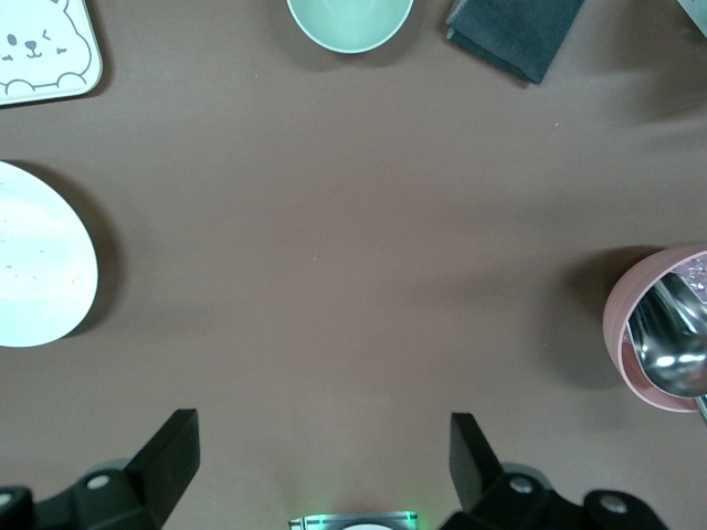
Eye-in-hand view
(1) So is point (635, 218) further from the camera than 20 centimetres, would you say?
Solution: yes
